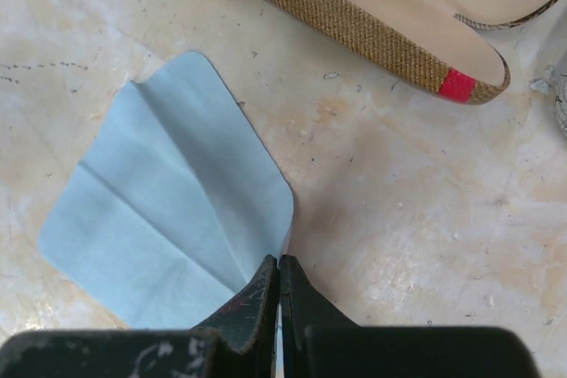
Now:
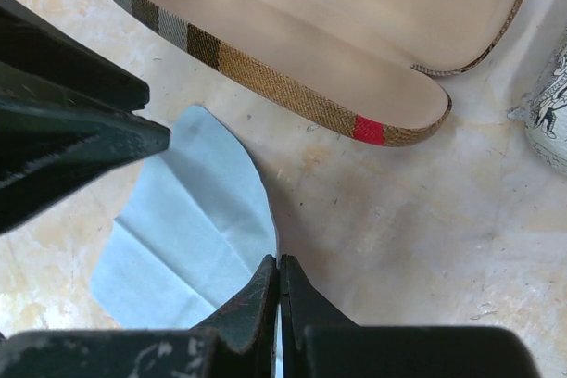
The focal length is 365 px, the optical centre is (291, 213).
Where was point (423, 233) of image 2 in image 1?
[438, 197]
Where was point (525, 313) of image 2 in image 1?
[520, 273]
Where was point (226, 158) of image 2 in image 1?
[224, 101]
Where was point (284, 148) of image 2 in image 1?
[297, 96]
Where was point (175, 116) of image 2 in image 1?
[157, 39]
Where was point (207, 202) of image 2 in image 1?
[200, 151]
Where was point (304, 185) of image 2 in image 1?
[317, 140]
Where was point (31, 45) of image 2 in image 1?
moved
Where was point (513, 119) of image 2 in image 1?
[534, 91]
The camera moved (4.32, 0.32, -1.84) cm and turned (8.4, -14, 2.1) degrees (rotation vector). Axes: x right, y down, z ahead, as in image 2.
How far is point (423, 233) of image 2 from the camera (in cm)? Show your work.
Same point in image 1: (438, 197)
Lens distortion: small
Corrected for the turn = (438, 197) rotated by (-8.4, 14, -2.1) degrees = (557, 244)
Shift in x = 557 - 423 = 134 px
Pixels from centre = 557 - 291 = 266 px
Depth = (focal length * move right - pixels from centre * move ahead) / shift = (365 * 4.32 - 266 * (-1.84)) / 134 = (1576.8 - (-489.44)) / 134 = 2066.24 / 134 = 15.4 cm
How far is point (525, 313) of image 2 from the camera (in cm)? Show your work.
Same point in image 1: (520, 273)
Lens distortion: small
Corrected for the turn = (520, 273) rotated by (-8.4, 14, -2.1) degrees = (688, 338)
Shift in x = 688 - 525 = 163 px
Pixels from centre = 688 - 291 = 397 px
Depth = (focal length * move right - pixels from centre * move ahead) / shift = (365 * 4.32 - 397 * (-1.84)) / 163 = (1576.8 - (-730.48)) / 163 = 2307.28 / 163 = 14.2 cm
